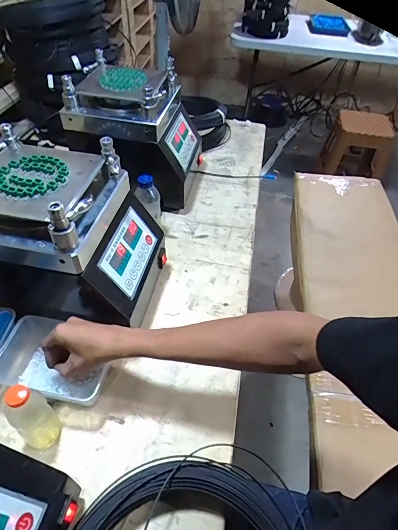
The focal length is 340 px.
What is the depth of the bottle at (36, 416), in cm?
47.7
